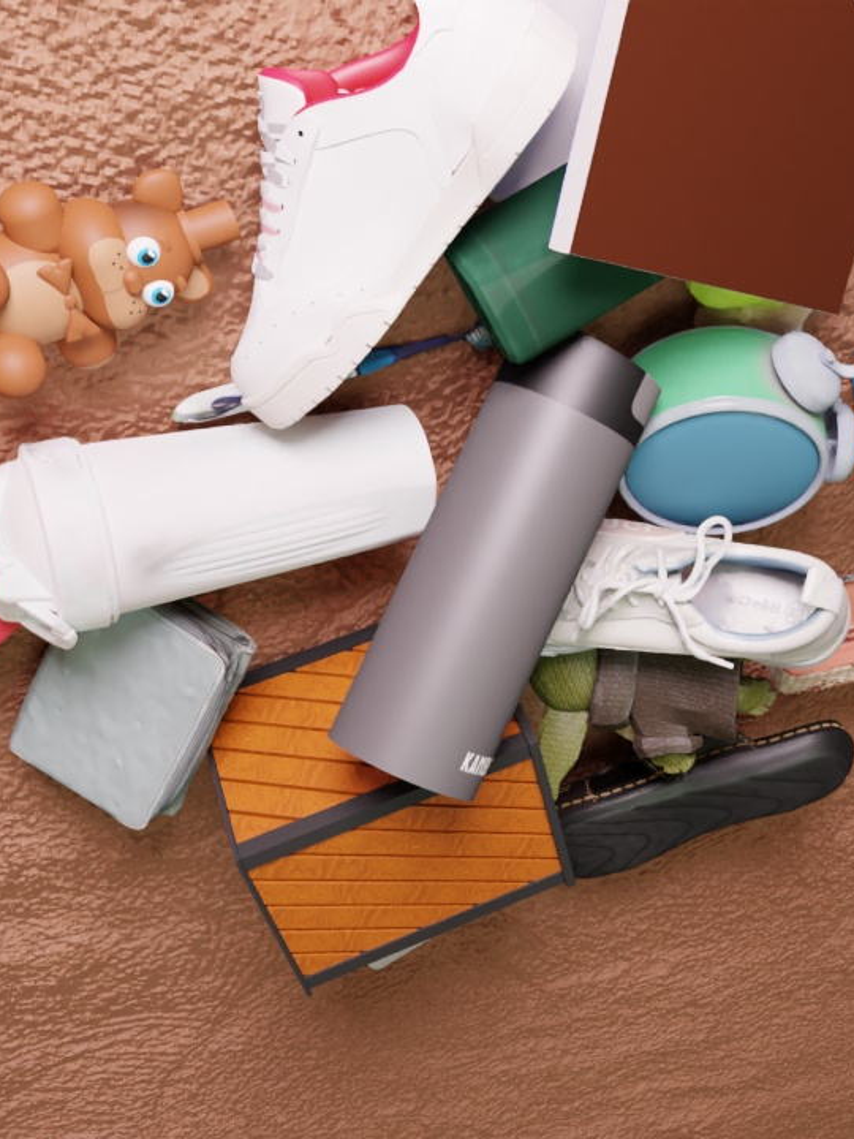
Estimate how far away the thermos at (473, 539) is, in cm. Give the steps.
Edges: (595, 337), (390, 776)
Actual size parallel to the image plane ≈ 25.1 cm
Apparent size = √((595 − 390)² + (776 − 337)²) = 485 px
Focal length ≈ 1450 px
Depth = focal length × actual size ÷ apparent size = 1450 × 25.1 ÷ 485 = 75.0 cm
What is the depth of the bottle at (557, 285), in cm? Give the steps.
Edges: (510, 362), (654, 274)
Actual size parallel to the image plane ≈ 8.2 cm
Apparent size = √((654 − 510)² + (362 − 274)²) = 169 px
Depth = focal length × actual size ÷ apparent size = 1450 × 8.2 ÷ 169 = 70.4 cm
